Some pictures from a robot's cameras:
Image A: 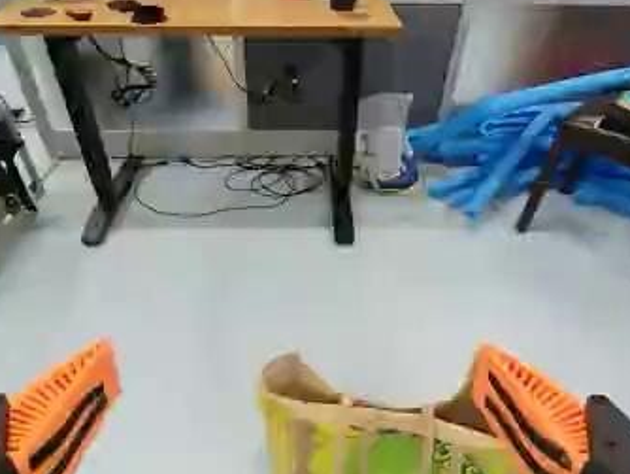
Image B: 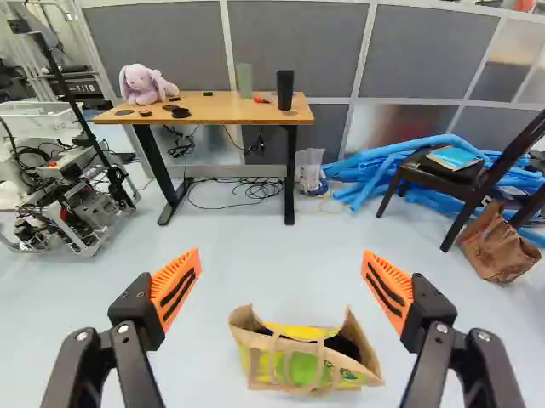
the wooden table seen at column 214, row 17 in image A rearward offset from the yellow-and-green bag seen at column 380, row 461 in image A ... 0.33 meters
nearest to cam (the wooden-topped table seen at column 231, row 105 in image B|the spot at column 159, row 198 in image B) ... The wooden-topped table seen at column 231, row 105 in image B
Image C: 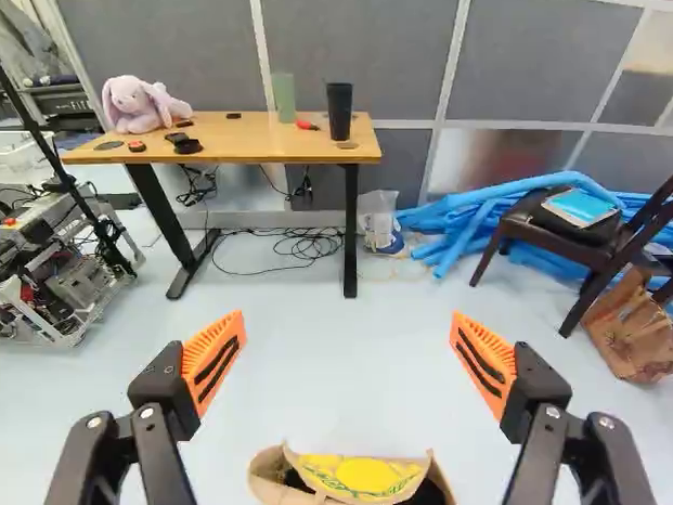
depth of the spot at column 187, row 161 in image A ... 1.97 meters
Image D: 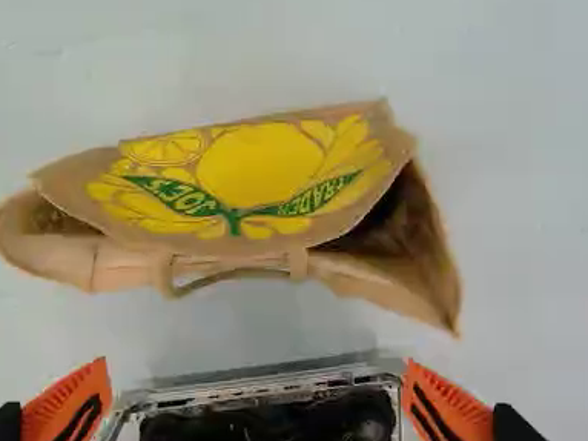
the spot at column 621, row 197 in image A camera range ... 1.75 meters
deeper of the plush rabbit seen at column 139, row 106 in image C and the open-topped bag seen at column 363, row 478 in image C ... The plush rabbit
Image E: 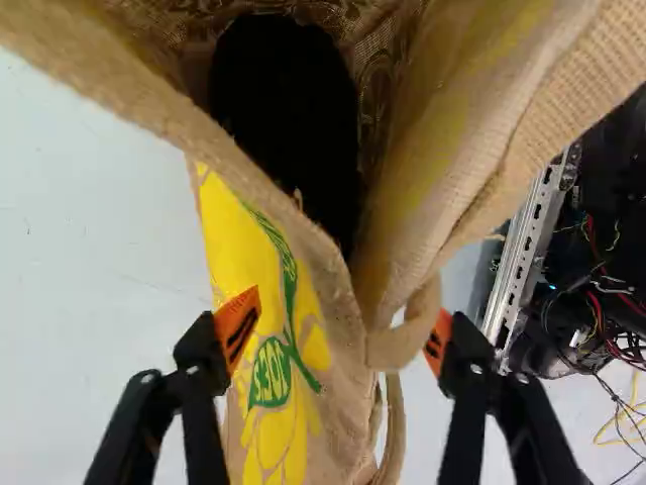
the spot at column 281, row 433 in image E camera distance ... 0.20 meters
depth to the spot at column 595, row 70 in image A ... 1.84 meters
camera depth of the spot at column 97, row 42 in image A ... 1.62 meters
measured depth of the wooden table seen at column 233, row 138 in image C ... 0.96 meters
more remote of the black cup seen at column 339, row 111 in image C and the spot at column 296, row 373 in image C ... The spot at column 296, row 373 in image C
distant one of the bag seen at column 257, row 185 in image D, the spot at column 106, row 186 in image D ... The bag seen at column 257, row 185 in image D
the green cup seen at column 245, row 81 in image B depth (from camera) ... 1.14 meters
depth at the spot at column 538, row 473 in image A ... 0.13 meters
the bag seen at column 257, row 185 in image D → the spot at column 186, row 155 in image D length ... 0.12 meters
